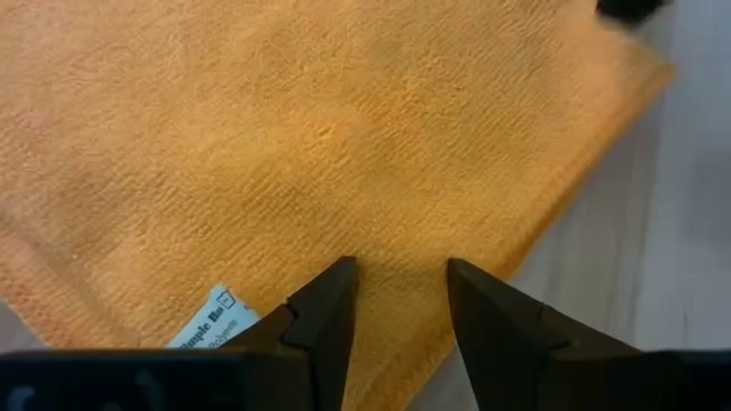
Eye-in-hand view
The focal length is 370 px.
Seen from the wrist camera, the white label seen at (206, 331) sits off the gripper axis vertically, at 0.5 in down.
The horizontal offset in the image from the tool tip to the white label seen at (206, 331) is 2.2 in left.
